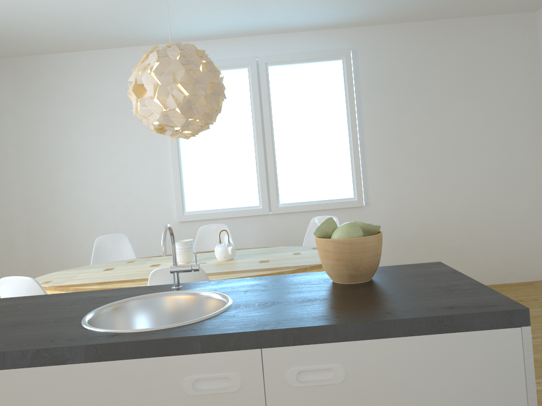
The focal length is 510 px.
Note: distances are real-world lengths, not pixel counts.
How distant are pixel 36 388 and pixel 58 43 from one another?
4.31m

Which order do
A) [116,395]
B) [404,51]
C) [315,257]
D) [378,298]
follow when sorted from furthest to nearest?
[404,51] > [315,257] > [378,298] > [116,395]

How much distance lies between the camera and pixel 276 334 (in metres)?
1.15

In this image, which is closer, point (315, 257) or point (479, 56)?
point (315, 257)

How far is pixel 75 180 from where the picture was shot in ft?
16.8

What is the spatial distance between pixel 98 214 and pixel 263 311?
166 inches

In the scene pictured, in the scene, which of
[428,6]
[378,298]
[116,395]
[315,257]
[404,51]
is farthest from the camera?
[404,51]

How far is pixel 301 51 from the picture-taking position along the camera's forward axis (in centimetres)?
504

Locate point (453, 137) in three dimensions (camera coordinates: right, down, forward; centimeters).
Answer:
(184, -66, 508)

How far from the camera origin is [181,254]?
3.50 m

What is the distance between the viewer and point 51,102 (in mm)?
5078

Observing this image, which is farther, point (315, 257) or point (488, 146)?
point (488, 146)

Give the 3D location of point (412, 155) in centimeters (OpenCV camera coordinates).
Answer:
(143, -48, 509)

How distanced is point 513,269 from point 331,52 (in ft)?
9.32

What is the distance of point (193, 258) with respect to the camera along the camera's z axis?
3769 mm

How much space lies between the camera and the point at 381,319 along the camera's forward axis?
1.15 meters

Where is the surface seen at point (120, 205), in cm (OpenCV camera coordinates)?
(-152, 2, 513)

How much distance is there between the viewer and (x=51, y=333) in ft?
4.16

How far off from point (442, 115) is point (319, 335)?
4398mm

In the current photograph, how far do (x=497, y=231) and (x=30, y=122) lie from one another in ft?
15.9

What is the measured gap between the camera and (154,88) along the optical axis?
10.1ft

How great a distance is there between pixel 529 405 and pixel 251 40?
447 cm

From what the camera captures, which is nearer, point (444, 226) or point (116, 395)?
point (116, 395)
